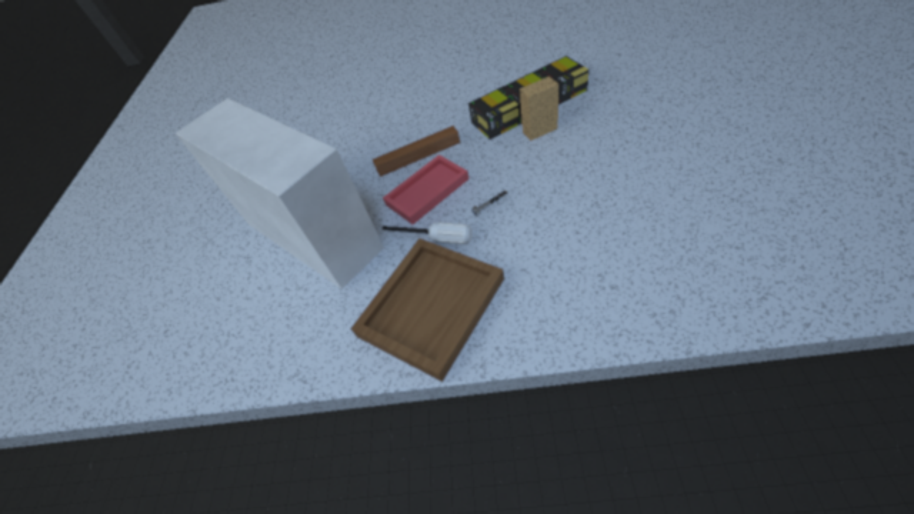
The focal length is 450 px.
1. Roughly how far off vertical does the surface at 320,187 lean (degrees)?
0°.
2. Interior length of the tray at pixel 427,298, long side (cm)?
10 centimeters.
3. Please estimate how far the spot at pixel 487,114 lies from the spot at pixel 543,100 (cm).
7 centimeters.
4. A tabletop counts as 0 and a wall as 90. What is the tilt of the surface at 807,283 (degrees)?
0°.
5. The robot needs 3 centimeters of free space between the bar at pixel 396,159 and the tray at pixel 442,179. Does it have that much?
Nope.
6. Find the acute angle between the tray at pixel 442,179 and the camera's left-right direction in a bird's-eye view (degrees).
44°.
